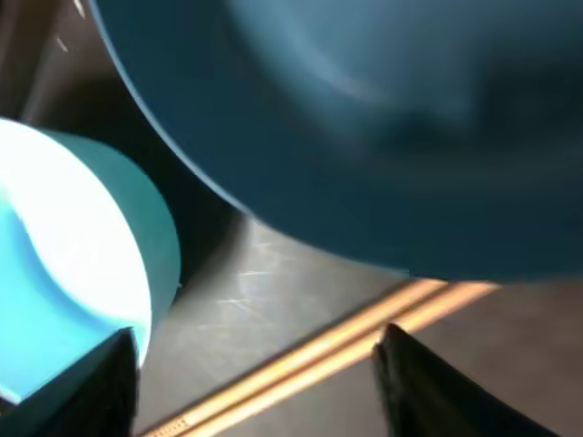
Are the camera and the spot at [4, 181] less than 10 inches apart? Write 1 for yes and 0 for no. 1
From where the camera is, is the wooden chopsticks located at [352, 346] the more distant one compared to the spot at [491, 24]? Write 1 for yes and 0 for no. 1
Tell me how far into the scene the small pale-blue bowl located at [23, 243] sits, measured from the camera. I need it in inches. Roughly is fine. Say it as you would aloud. Seven inches.
Report the depth value at the spot at [504, 216]. I need it in inches. Roughly is fine. Say it as you would aloud. Five inches.
Let me check the distance from the small pale-blue bowl located at [23, 243] to the wooden chopsticks located at [352, 346]. I need it in inches. Roughly is fine. Say it as you would aloud. Seven inches.
What's the camera depth reading for the spot at [47, 199], in inches? Roughly is fine. Say it as you would aloud. Seven inches.
What's the distance to the spot at [514, 335] from the camera position, in inches? Roughly is fine. Say it as you would aloud. Six inches.
depth of the spot at [417, 123]
I need it in inches. Roughly is fine. Say it as you would aloud. Six inches.
